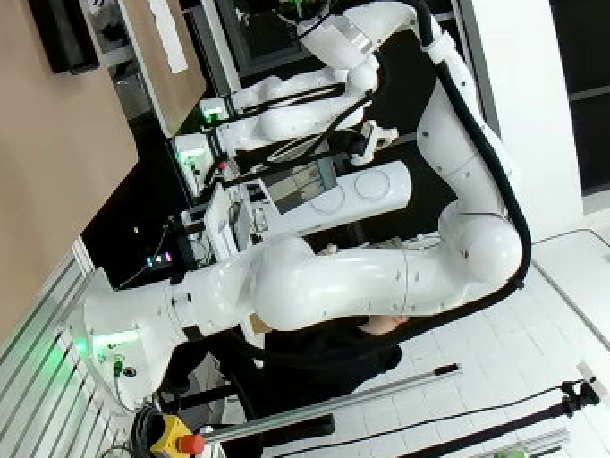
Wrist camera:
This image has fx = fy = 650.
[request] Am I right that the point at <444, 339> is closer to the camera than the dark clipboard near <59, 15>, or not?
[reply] no
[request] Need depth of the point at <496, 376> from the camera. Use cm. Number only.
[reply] 387
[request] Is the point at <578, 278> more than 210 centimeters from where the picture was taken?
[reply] yes
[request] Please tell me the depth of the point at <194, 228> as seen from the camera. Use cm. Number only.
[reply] 218
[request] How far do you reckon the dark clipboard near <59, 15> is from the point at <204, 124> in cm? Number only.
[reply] 164
